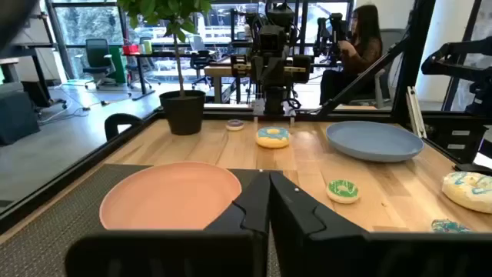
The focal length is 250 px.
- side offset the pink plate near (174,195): Left: 13 centimetres.
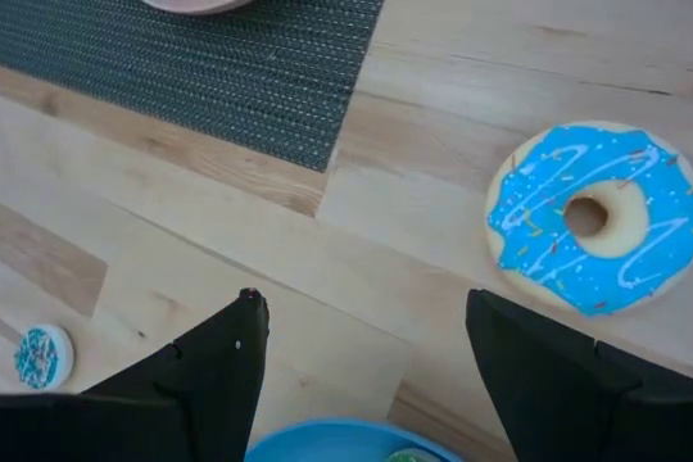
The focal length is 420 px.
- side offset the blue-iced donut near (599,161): Right: 10 centimetres.
